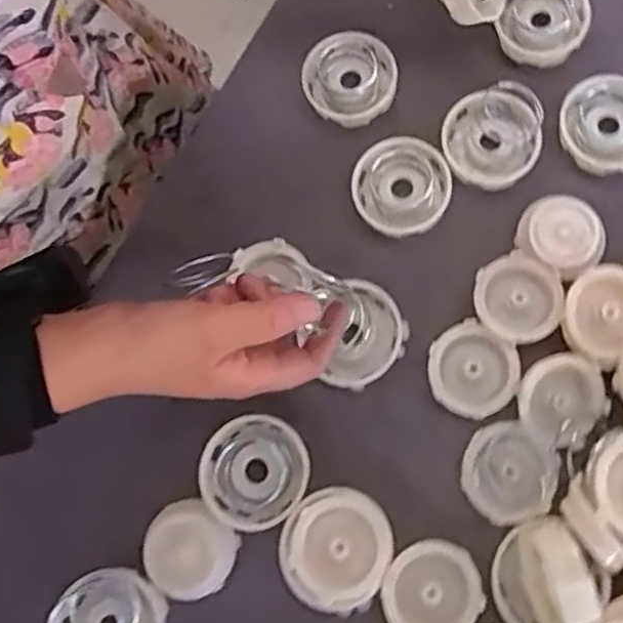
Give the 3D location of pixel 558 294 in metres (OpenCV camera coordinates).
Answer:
(0.149, -0.011, 0.425)

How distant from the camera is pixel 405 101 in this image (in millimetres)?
468

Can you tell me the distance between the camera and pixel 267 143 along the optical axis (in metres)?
0.478

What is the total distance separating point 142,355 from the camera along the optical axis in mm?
338

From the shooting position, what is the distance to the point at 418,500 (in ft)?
1.476

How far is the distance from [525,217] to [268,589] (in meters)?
0.264

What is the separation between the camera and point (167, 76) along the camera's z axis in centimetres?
56.6

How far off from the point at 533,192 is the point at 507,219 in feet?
0.082

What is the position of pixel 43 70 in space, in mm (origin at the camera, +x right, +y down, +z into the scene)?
(-113, -105, 318)

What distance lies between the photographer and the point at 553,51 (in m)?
0.453

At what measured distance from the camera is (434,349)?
0.431m

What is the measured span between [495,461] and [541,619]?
0.083 meters

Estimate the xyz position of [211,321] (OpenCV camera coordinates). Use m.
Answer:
(-0.043, 0.003, 0.338)

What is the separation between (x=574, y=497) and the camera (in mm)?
389

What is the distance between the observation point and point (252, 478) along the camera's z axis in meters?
0.443
